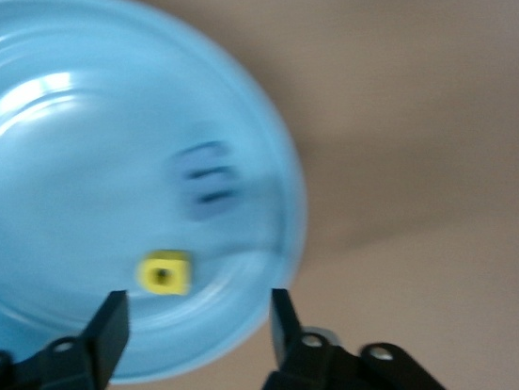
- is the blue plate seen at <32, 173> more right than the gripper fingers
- No
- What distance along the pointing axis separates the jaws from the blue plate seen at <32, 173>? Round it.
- 2 cm
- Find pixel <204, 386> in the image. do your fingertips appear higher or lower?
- Higher
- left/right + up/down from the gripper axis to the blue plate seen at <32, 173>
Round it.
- Left 8 cm, up 6 cm
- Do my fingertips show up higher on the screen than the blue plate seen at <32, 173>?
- No
